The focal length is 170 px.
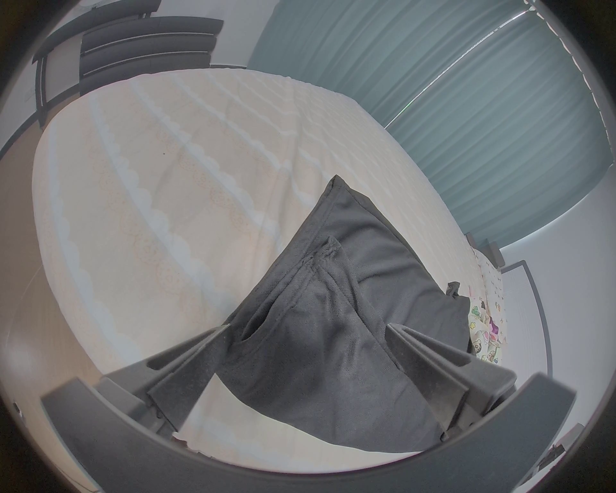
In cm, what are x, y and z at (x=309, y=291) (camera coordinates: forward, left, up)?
(14.7, -0.2, -4.0)

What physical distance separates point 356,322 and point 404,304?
0.108 m

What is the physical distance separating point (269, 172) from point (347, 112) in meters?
0.646

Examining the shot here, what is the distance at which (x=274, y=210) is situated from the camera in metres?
0.168

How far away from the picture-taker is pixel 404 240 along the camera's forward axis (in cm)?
28.2

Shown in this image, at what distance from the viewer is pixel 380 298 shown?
0.191 metres

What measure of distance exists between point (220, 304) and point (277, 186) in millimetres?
136

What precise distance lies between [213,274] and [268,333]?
0.201 feet

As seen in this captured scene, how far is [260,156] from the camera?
19.5cm

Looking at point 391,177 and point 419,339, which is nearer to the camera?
point 419,339

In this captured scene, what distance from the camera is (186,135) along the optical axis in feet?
0.486

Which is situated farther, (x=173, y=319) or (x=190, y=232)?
(x=190, y=232)

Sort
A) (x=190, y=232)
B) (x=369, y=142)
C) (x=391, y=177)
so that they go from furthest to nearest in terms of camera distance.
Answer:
(x=369, y=142)
(x=391, y=177)
(x=190, y=232)

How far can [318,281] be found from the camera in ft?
0.514

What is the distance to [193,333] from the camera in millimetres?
94

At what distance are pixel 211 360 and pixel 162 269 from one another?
75 millimetres

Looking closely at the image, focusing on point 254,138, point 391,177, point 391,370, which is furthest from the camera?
point 391,177

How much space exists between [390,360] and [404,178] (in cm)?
59.0

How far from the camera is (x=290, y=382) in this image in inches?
4.17

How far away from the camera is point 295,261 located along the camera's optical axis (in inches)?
6.05

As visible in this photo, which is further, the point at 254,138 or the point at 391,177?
the point at 391,177

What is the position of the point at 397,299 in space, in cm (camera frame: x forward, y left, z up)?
(20.9, -12.6, -7.3)

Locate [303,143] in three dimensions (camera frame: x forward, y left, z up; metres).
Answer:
(0.260, 0.006, 0.177)
